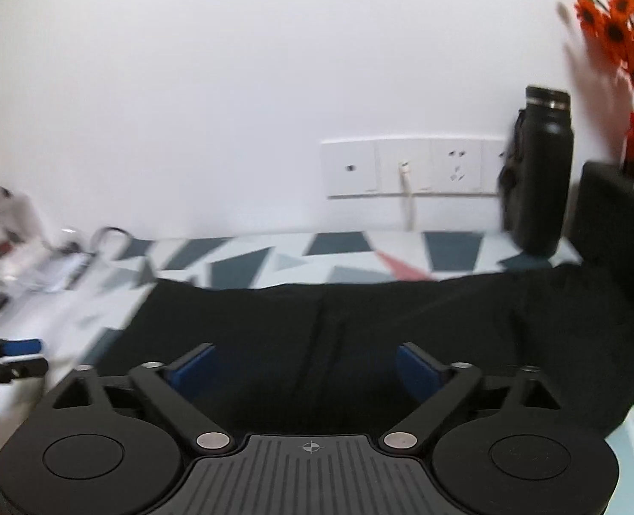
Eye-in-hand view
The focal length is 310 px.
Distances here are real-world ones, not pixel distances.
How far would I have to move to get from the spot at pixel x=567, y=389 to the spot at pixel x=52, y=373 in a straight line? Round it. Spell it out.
sixty-one centimetres

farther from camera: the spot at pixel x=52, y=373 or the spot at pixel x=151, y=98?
the spot at pixel x=151, y=98

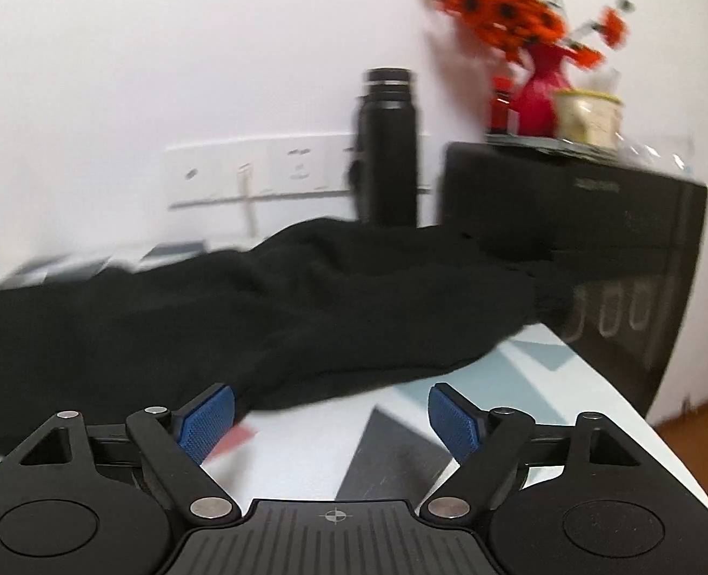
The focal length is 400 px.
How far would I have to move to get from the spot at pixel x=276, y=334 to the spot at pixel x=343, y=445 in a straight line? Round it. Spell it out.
ten centimetres

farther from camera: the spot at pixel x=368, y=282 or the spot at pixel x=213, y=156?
the spot at pixel x=213, y=156

